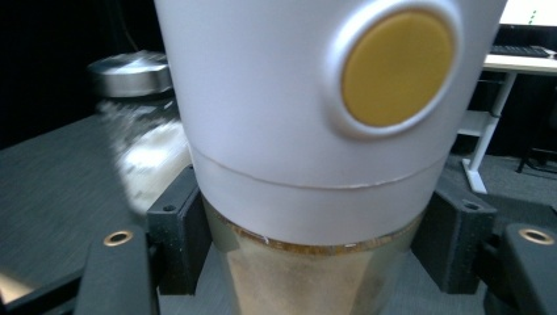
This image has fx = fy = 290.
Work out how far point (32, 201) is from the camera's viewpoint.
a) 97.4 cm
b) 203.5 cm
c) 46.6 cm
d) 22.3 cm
c
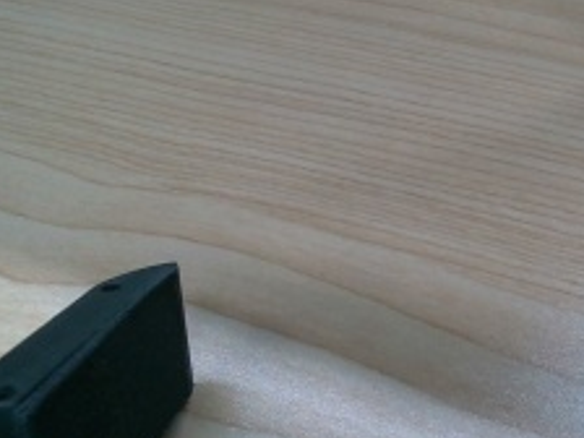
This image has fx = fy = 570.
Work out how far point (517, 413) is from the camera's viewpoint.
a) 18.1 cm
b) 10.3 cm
b
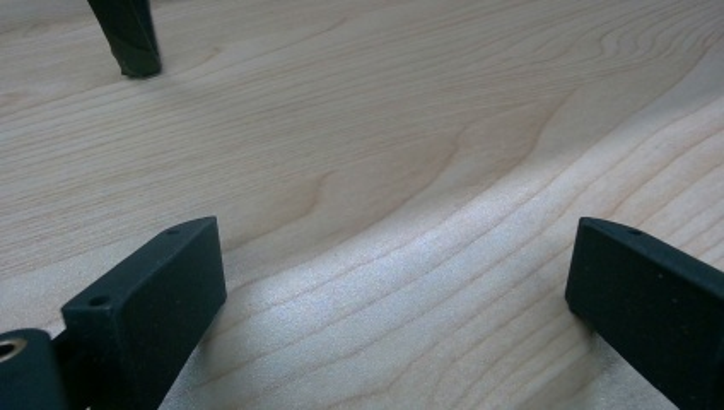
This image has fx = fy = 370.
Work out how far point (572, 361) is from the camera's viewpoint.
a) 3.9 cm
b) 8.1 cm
b
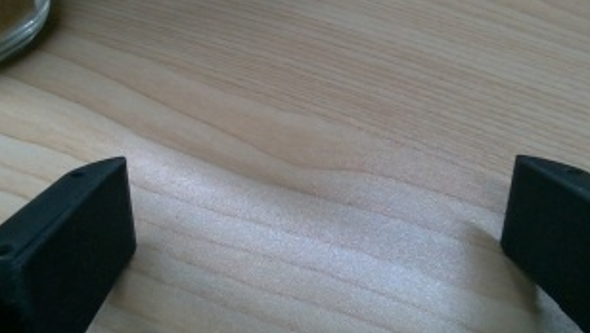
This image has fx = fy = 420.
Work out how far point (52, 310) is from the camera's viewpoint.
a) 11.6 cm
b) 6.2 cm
b
